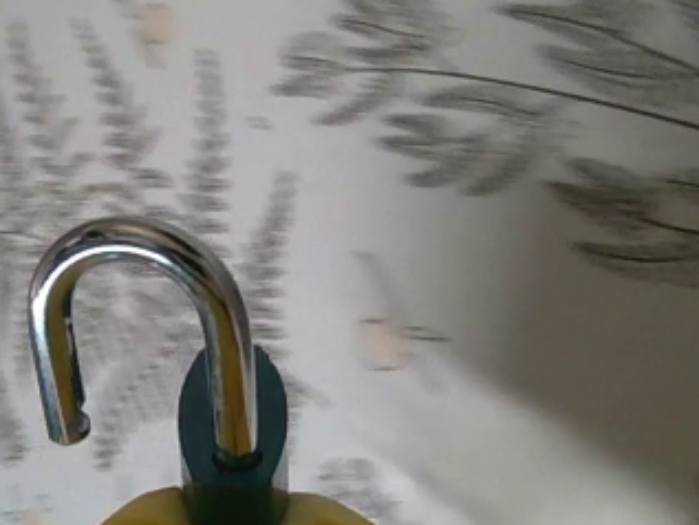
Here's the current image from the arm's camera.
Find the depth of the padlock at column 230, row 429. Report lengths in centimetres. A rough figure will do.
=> The padlock at column 230, row 429 sits about 8 cm away.
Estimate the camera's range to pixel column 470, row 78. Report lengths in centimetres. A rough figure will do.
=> About 11 cm from the camera.
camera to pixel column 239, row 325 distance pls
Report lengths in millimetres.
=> 79 mm or so.
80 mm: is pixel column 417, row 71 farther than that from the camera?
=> Yes.
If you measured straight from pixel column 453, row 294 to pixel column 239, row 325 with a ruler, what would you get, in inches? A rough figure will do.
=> approx 2 in
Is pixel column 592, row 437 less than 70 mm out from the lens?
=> No.
